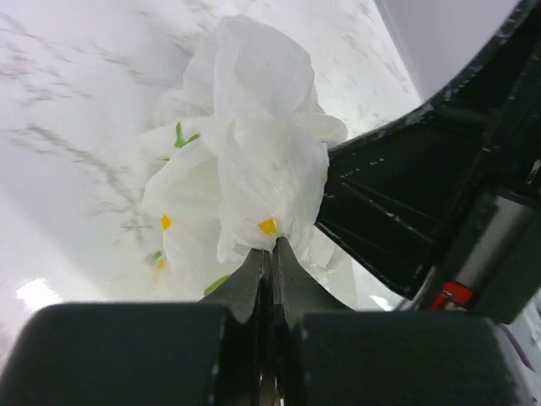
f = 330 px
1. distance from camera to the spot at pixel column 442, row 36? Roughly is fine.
48 cm.
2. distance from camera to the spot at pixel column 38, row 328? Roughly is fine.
3 cm.
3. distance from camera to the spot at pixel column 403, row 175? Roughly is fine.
12 cm.
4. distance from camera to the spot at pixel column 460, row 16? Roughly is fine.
45 cm.
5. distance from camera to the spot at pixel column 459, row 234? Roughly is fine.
10 cm.
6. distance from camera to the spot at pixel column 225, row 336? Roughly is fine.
4 cm.
